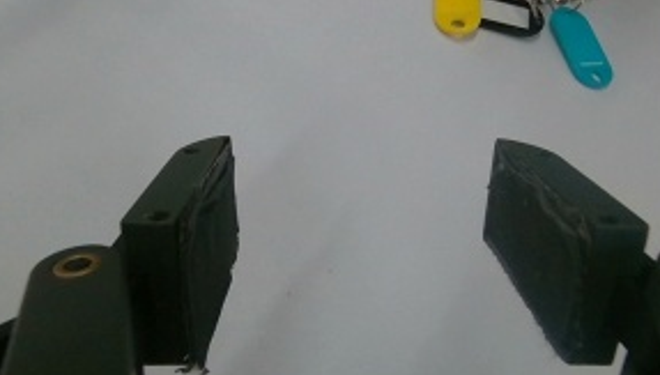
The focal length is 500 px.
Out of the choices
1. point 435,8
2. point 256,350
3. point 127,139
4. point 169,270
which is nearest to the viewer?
point 169,270

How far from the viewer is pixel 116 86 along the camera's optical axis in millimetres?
194

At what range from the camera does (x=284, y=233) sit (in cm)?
18.1

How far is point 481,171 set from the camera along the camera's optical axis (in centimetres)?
20.6

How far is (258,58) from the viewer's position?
0.212 metres

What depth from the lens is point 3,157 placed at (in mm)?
175

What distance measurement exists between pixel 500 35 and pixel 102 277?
0.223m

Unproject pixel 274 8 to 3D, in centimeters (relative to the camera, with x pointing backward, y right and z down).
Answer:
(-22.5, -2.5, -8.1)

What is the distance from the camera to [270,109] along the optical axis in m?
0.202

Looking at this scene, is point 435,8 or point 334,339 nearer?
point 334,339

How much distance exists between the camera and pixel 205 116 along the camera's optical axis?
0.196 m

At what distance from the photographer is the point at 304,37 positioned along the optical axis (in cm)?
22.0

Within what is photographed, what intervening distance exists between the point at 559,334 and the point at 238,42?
17.4 centimetres

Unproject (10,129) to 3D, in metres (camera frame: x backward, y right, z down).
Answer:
(-0.180, -0.116, -0.021)

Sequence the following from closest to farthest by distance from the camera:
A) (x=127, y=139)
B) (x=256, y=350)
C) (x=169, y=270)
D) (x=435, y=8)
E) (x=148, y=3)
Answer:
(x=169, y=270), (x=256, y=350), (x=127, y=139), (x=148, y=3), (x=435, y=8)

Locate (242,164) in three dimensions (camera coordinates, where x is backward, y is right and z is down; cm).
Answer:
(-19.0, -3.3, -0.9)

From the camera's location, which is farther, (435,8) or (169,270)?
(435,8)

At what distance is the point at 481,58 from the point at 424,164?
0.068 m

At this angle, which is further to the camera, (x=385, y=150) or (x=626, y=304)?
(x=385, y=150)

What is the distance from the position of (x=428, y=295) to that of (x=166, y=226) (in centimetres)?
12.6

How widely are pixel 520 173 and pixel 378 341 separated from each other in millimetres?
94

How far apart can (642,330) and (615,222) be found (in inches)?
0.65

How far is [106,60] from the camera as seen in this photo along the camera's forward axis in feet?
0.652
